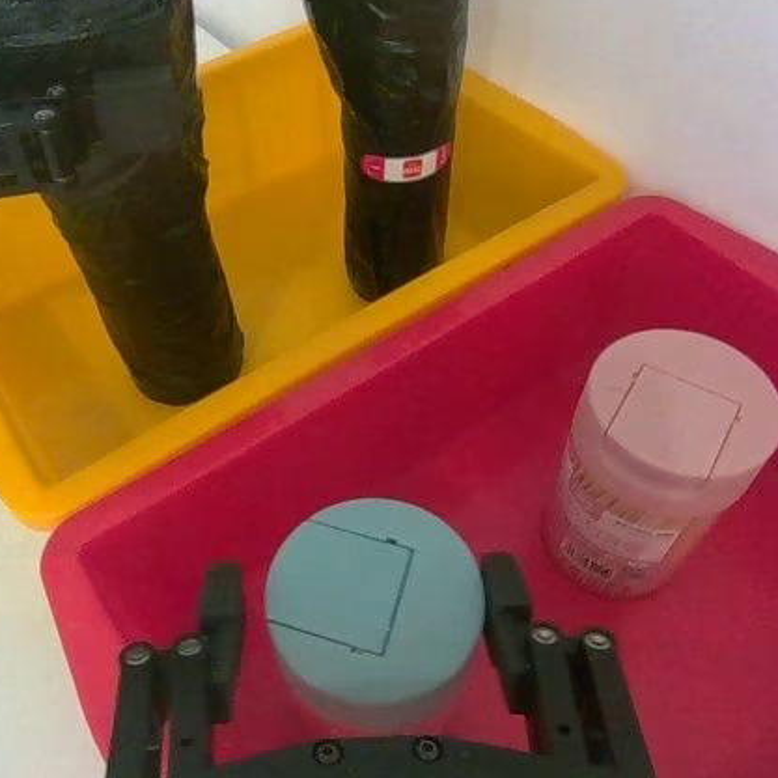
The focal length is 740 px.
1. Give me the longest visible dimension of the pink-lidded jar.
A. 8 centimetres
B. 17 centimetres
A.
2. What's the depth to the taller black roll?
A. 68 centimetres
B. 41 centimetres
C. 15 centimetres
D. 25 centimetres
D.
3. From the camera's point of view, which is nearer: the garbage bag or the pink-lidded jar?
A. the garbage bag
B. the pink-lidded jar
B.
